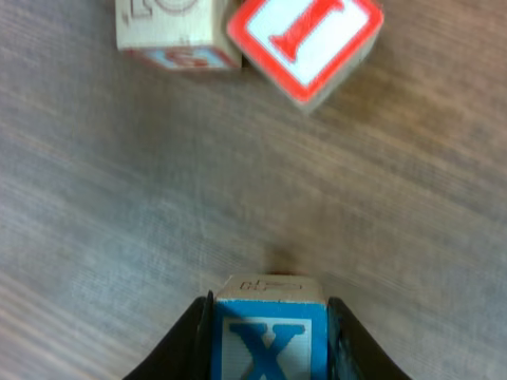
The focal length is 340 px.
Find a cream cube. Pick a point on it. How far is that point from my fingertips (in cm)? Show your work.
Where the fingertips would meet: at (270, 314), depth ≈ 9.5 cm
Cream cube: at (171, 31), depth ≈ 9.2 cm
Ahead = object depth - fingertip depth = 9.2 - 9.5 = -0.3 cm
Right of the fingertips ≈ -2.7 cm
Down from the fingertips ≈ -7.7 cm
Total distance = √(ahead² + right² + down²) = √((-0.3)² + (-2.7)² + (-7.7)²) = 8.2 cm
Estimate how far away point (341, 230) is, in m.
0.122
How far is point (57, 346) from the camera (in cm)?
14.7
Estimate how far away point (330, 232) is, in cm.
12.3
